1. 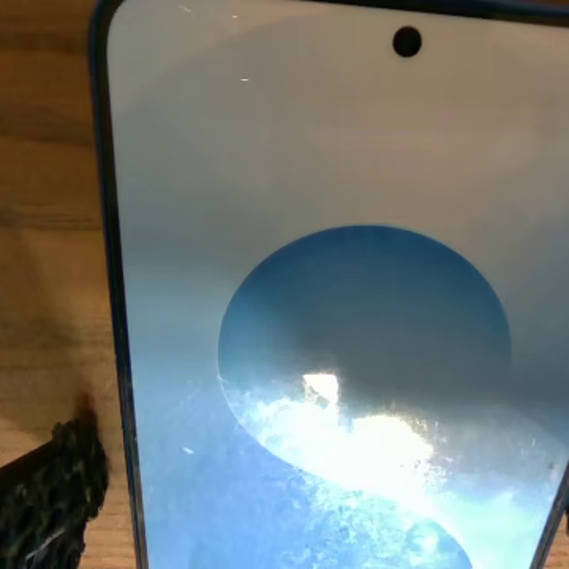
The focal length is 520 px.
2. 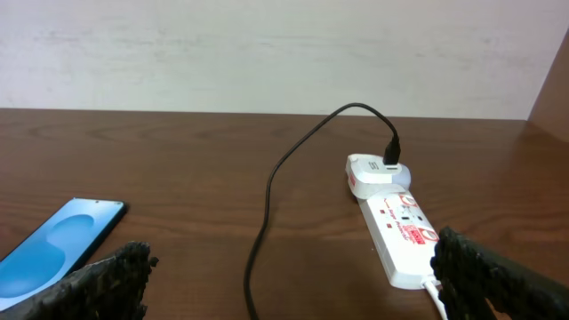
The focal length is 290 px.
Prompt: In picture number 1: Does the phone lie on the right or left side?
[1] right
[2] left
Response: 1

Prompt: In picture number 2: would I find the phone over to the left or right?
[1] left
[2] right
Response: 1

